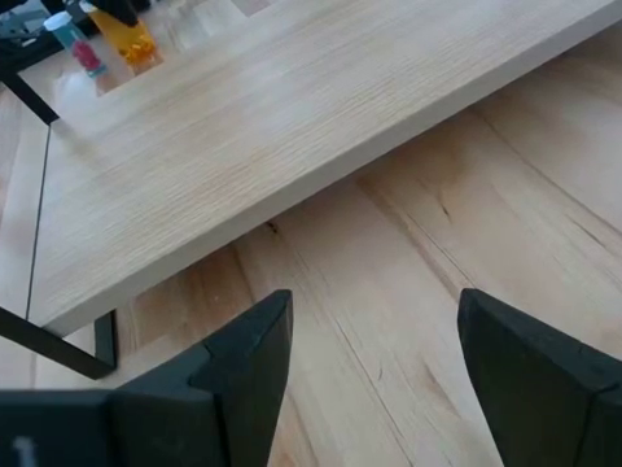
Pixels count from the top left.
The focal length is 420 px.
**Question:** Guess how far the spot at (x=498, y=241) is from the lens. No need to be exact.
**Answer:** 18 centimetres

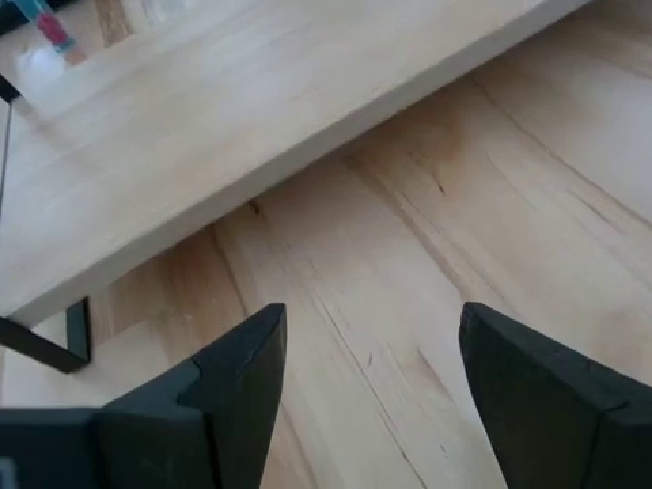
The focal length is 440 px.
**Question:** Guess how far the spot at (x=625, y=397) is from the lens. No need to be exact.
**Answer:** 6 centimetres

